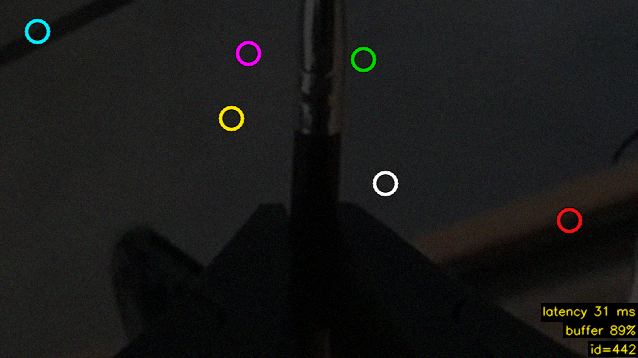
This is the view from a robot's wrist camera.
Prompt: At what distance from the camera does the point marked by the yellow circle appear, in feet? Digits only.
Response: 4.6

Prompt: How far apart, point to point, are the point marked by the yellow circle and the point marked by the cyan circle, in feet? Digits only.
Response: 2.3

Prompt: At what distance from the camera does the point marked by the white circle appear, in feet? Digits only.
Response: 4.1

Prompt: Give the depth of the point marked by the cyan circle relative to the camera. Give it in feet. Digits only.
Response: 5.7

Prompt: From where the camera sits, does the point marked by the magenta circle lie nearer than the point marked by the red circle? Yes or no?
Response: no

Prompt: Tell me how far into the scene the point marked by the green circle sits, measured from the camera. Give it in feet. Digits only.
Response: 4.5

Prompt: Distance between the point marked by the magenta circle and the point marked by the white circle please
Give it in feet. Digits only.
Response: 1.5

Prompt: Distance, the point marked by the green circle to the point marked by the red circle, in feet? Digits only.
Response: 3.9

